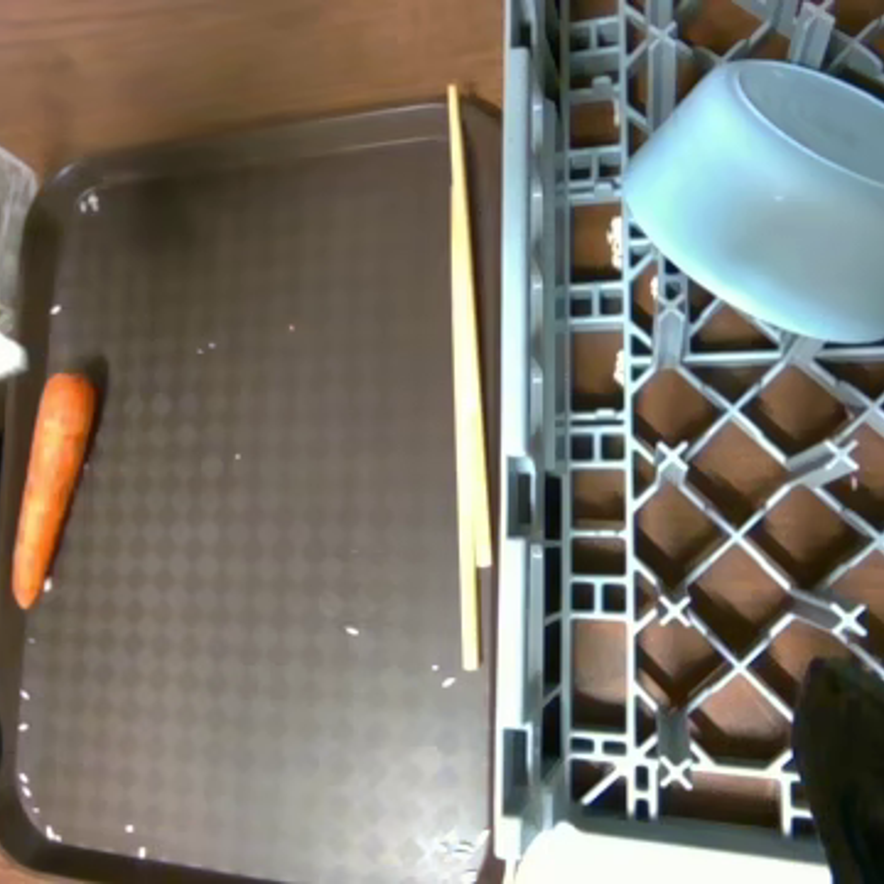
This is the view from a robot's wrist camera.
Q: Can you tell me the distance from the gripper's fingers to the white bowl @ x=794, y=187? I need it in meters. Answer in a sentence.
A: Right now, the white bowl @ x=794, y=187 is 0.229 m from the gripper tips.
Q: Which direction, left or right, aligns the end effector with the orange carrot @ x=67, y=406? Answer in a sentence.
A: To bring the tool in line with the orange carrot @ x=67, y=406, nudge it left.
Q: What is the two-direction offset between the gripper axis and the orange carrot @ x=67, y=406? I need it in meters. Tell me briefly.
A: Go 0.182 m left and 0.097 m down.
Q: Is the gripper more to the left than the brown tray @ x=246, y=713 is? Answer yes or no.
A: no
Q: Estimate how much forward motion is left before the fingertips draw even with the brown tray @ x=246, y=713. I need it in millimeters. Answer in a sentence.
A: Looking down the gripper's axis, the fingertips are behind the brown tray @ x=246, y=713 by 241 mm.
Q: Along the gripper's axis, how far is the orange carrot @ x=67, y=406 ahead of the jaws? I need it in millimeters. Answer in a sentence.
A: The orange carrot @ x=67, y=406 lies ahead of the gripper tips, along the gripper axis, by 337 mm.
